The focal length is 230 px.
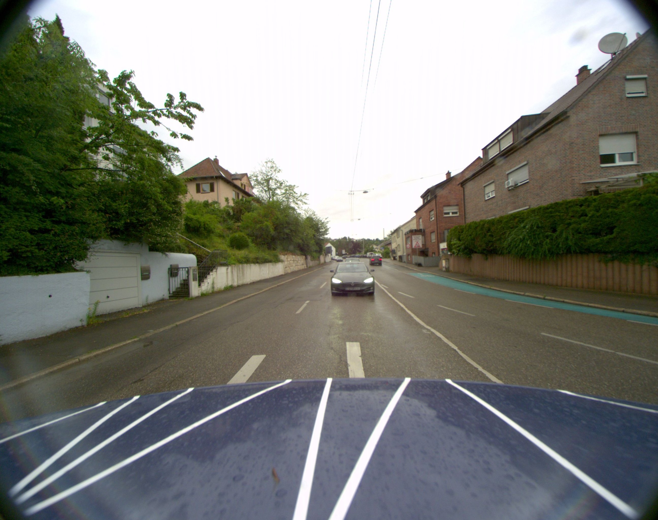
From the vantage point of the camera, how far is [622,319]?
6.58 metres

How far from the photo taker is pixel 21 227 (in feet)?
16.2

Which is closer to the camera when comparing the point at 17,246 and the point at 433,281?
the point at 17,246

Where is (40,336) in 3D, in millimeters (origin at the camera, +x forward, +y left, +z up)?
(5386, 6747, -1709)

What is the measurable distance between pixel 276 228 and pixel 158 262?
15.6 meters

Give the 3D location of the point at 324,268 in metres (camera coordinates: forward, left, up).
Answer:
(36.13, 0.89, -0.91)

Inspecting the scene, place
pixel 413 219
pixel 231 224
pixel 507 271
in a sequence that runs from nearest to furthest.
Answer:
pixel 507 271 < pixel 231 224 < pixel 413 219

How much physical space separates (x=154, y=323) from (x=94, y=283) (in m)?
2.69

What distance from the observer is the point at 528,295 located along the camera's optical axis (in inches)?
387

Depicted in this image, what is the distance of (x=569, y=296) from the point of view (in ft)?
30.7

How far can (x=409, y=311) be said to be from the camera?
7333mm

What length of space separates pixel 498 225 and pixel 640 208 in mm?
5359

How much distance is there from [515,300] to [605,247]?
13.6 feet

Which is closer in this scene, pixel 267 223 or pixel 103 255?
pixel 103 255

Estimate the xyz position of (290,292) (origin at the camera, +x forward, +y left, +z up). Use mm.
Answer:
(12793, 2219, -1646)

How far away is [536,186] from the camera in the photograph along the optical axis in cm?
1411

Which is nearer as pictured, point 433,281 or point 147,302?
point 147,302

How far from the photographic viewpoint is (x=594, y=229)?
9409 mm

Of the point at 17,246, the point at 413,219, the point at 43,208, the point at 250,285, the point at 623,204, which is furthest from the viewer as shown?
the point at 413,219

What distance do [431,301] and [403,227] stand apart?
37316 mm

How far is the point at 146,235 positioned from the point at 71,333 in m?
3.69

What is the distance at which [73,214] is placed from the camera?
6032mm

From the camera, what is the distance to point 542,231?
11.0 meters
